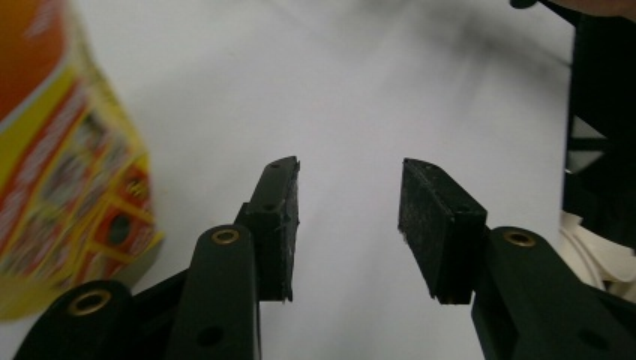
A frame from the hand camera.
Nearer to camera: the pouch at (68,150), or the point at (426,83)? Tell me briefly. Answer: the pouch at (68,150)
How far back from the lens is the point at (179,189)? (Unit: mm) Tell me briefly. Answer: 168 mm, roughly.
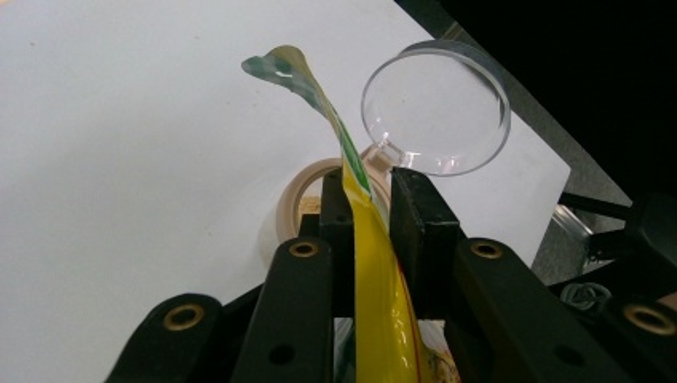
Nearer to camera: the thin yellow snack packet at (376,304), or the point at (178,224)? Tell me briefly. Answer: the thin yellow snack packet at (376,304)
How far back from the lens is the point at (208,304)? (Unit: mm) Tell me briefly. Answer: 63 mm, roughly.
